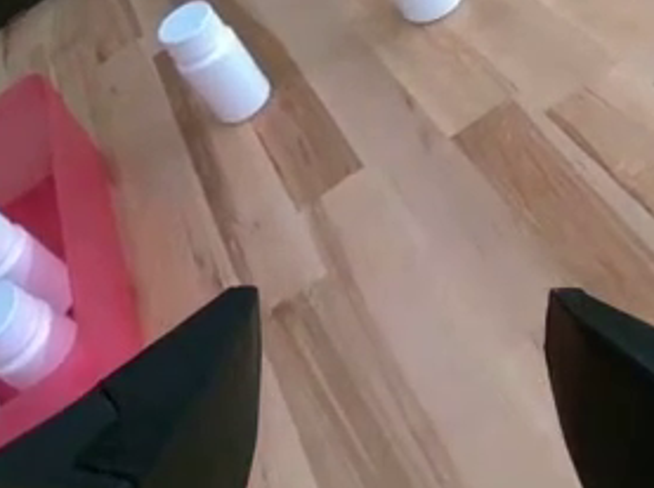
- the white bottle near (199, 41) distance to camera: 43.9 centimetres
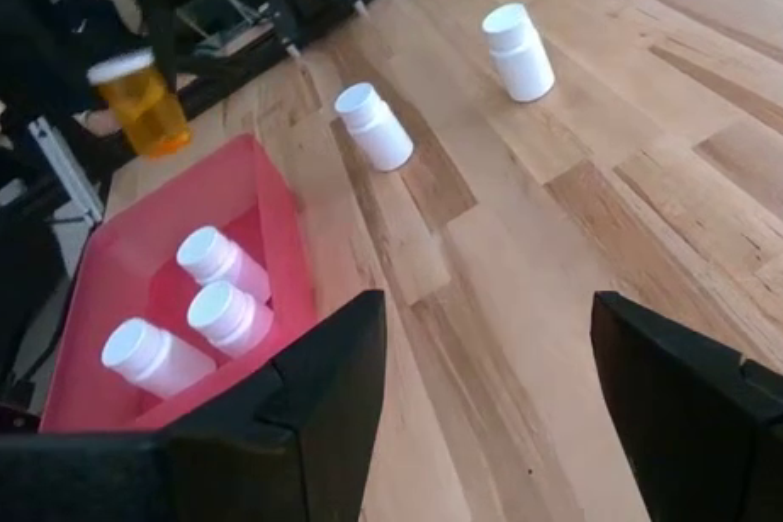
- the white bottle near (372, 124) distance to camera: 45.0 centimetres
